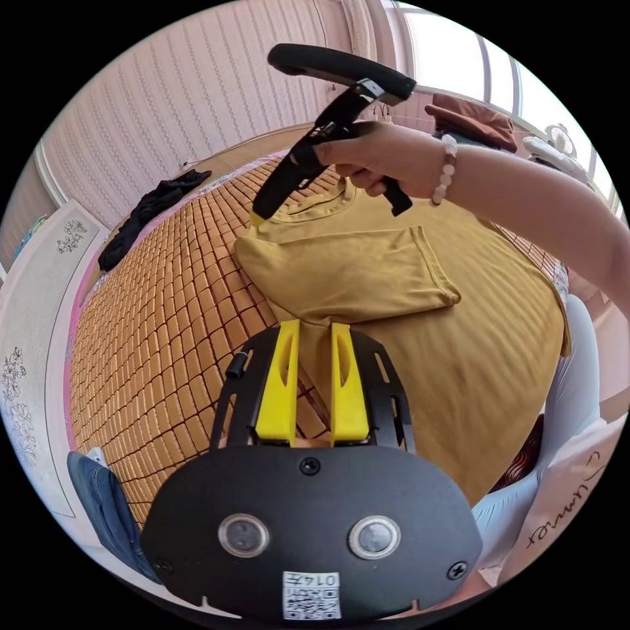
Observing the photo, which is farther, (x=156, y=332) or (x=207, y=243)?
(x=207, y=243)

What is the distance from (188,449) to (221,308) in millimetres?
204

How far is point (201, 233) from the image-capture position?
36.0 cm

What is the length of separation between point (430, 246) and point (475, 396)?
23.2 centimetres

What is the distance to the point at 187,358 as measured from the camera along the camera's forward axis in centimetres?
22.6

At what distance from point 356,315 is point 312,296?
0.062 metres

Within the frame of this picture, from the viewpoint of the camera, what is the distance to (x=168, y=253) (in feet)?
1.209

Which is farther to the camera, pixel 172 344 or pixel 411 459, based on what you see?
pixel 172 344

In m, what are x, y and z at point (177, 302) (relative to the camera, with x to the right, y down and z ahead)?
(-0.254, -0.035, 0.280)

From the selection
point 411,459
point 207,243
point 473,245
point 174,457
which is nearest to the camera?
point 411,459

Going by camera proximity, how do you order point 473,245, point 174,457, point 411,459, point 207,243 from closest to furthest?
point 411,459 < point 174,457 < point 473,245 < point 207,243

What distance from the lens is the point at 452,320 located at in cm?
19.7

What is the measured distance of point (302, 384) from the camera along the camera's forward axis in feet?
0.627

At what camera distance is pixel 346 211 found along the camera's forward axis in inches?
12.67

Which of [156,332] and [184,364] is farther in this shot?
[156,332]

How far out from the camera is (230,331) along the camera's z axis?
0.231m

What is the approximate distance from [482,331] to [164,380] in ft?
1.498

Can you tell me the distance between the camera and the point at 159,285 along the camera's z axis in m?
0.315

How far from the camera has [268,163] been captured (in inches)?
22.15

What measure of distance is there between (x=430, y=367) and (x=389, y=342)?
56mm

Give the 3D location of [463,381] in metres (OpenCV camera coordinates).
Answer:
(0.169, 0.069, 0.165)

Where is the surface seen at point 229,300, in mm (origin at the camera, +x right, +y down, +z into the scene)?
(-130, -31, 257)

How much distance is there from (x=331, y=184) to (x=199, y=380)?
501 millimetres
